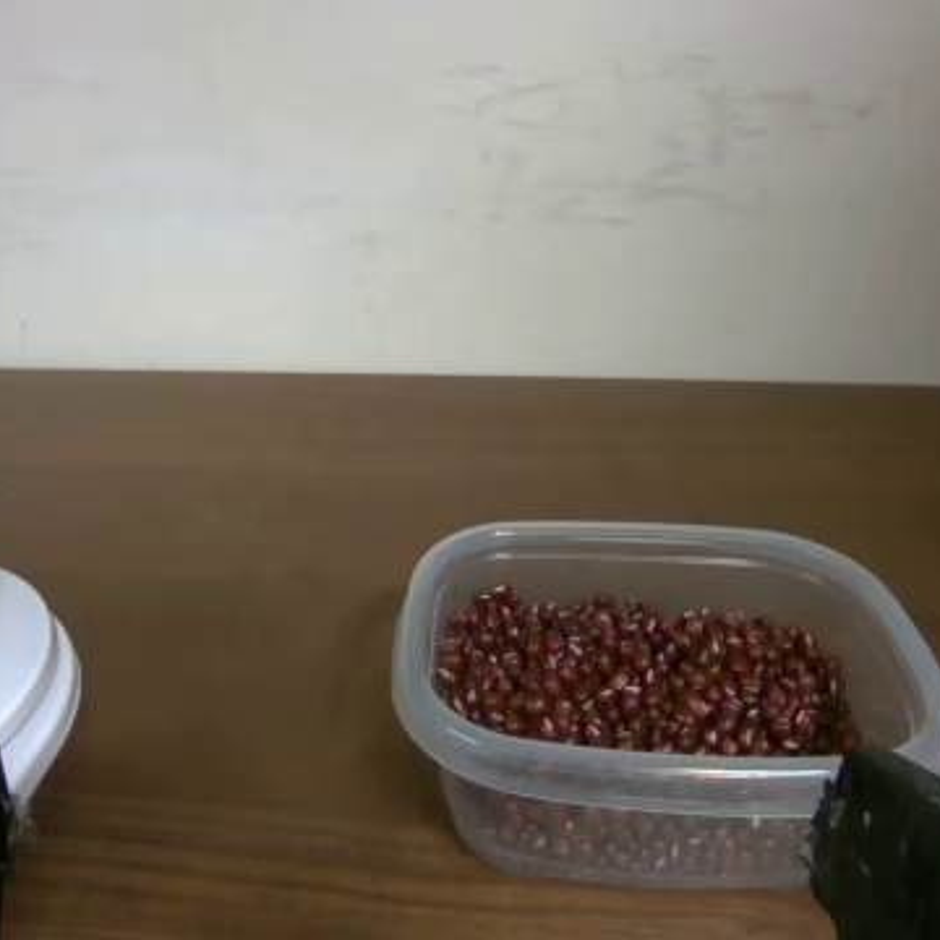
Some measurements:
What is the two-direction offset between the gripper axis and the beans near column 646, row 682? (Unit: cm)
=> The sideways and vertical offset from the gripper's axis to the beans near column 646, row 682 is 7.1 cm to the right and 10.8 cm down.
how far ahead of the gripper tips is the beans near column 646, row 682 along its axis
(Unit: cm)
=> The remaining forward travel before the fingers are even with the beans near column 646, row 682 is 15.2 cm.
